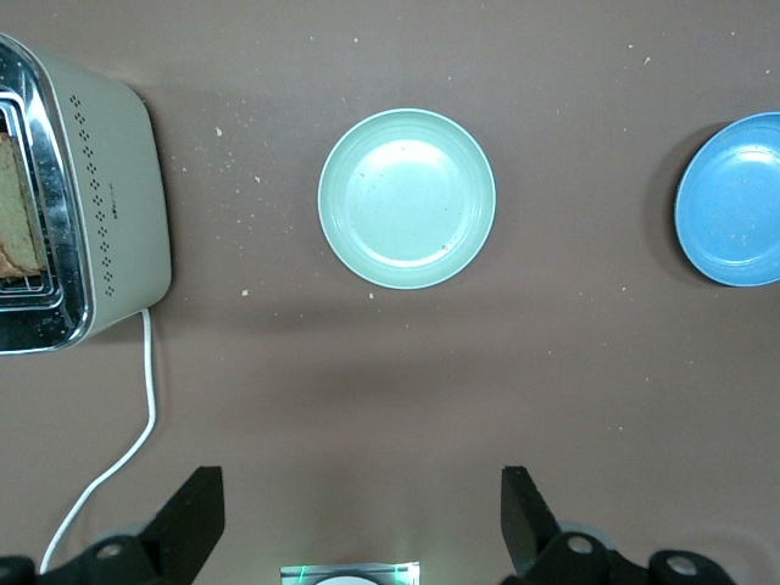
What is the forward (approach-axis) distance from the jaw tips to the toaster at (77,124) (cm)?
23.1 centimetres.
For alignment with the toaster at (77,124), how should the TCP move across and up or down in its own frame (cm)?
Left 24.6 centimetres, up 18.2 centimetres.
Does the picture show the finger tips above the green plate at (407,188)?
No.
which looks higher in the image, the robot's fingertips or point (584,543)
The robot's fingertips.
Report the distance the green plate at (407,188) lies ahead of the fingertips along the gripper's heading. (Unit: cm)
39.3 centimetres.
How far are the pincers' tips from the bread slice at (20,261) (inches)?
13.8 inches.
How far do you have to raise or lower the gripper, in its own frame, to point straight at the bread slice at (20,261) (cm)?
Up 7.2 centimetres.
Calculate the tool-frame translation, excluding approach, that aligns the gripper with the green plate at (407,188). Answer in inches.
Right 1.0 inches, up 6.0 inches.
